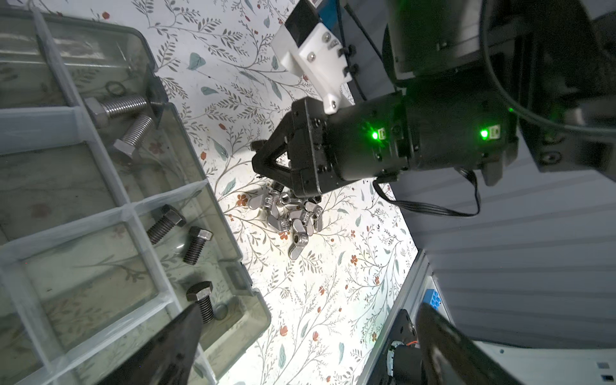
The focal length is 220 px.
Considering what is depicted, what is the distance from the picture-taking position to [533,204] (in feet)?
1.452

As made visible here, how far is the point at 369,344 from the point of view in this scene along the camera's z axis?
0.377 meters

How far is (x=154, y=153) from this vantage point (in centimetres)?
22.9

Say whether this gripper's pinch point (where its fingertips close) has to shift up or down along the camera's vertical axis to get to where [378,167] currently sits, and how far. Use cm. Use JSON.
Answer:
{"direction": "up", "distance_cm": 6.8}

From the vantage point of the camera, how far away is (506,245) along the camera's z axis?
49.5 cm

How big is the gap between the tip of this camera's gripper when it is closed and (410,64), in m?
0.135

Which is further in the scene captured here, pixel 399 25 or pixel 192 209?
pixel 192 209

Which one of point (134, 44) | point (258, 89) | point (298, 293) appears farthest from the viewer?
point (258, 89)

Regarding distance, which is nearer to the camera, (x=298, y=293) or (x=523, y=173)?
(x=298, y=293)

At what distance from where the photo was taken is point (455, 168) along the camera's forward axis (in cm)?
14.5

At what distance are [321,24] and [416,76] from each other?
9.0 cm

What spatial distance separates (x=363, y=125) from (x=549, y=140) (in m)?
0.096

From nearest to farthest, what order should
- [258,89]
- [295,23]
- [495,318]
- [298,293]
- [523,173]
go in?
[295,23] → [298,293] → [258,89] → [523,173] → [495,318]

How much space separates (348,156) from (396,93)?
0.051m

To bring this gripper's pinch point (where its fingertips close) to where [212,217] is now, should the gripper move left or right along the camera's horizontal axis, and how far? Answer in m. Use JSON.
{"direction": "left", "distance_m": 0.098}

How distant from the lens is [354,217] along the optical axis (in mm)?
438

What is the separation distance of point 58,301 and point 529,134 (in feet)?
1.084

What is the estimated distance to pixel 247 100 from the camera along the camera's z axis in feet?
1.089

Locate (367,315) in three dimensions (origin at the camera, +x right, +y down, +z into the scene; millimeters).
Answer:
(107, 208, 392)

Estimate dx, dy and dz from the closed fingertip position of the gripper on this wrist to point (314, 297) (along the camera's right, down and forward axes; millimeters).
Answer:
(11, 96, 230)

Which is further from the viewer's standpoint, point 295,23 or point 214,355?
point 214,355

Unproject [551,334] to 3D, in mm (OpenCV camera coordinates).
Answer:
(563, 307, 499)

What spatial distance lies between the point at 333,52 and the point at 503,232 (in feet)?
1.829

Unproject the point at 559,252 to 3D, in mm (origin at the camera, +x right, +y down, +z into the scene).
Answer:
(515, 114, 442)

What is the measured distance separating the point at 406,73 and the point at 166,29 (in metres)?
0.306

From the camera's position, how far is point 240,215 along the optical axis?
0.278m

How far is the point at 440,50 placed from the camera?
0.111 m
